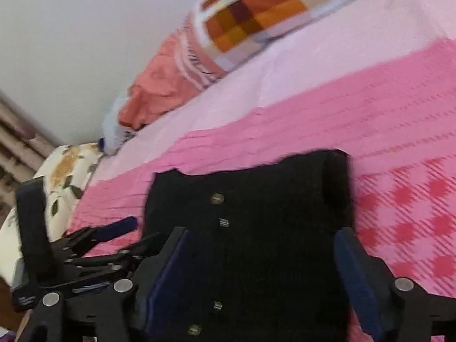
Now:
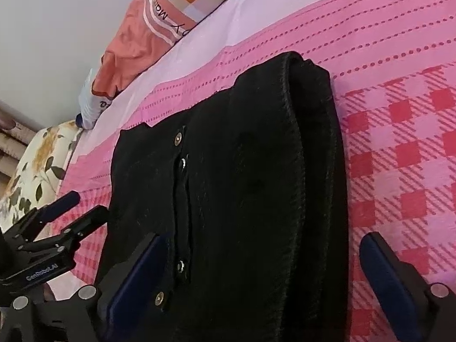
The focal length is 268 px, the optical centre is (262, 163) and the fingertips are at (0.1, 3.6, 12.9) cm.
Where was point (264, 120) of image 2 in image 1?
[298, 199]
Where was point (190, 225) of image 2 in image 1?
[226, 273]
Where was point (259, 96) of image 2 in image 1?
[296, 181]
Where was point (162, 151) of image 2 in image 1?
[200, 206]
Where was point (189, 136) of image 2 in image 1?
[228, 199]
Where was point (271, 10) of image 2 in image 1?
[301, 77]
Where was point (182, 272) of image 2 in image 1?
[215, 308]
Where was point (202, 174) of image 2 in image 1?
[238, 234]
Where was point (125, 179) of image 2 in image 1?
[159, 221]
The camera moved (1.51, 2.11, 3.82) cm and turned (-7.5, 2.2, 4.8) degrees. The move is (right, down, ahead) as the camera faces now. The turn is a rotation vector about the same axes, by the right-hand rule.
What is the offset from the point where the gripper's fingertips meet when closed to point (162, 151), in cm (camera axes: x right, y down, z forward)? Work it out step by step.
Match in image 1: (200, 206)
Lens distortion: too large to triangulate
Depth by eye ~ 19.9 cm
Right of the camera ~ -7.8 cm
Down from the camera ~ -0.9 cm
Offset = (right, down, depth) - fingertips = (-7.8, -0.9, 19.9) - (0.1, 3.6, 12.9) = (-7.9, -4.5, 7.0) cm
Between the fingers? no
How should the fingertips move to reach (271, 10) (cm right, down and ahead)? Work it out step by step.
Match in image 1: (301, 77)
Lens distortion: too large to triangulate
Depth by eye ~ 26.8 cm
Right of the camera ~ 1.0 cm
Down from the camera ~ -17.4 cm
Offset = (right, down, depth) - fingertips = (1.0, -17.4, 26.8) - (0.1, 3.6, 12.9) = (0.9, -21.0, 13.9) cm
Between the fingers? no
